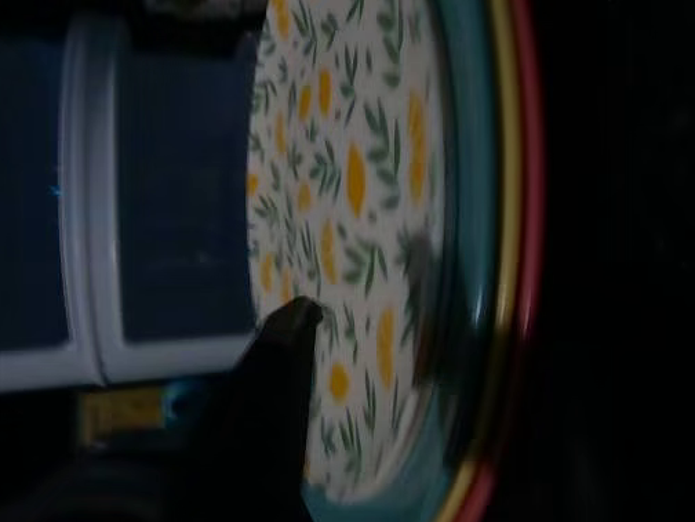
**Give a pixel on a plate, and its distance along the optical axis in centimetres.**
361,187, 16 cm

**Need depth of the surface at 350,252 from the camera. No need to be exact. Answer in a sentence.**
The surface at 350,252 sits about 17 cm away.

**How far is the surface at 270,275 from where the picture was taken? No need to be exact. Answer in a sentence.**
The surface at 270,275 sits about 25 cm away.

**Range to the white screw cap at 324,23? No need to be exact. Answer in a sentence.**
The camera can't see the white screw cap from here.

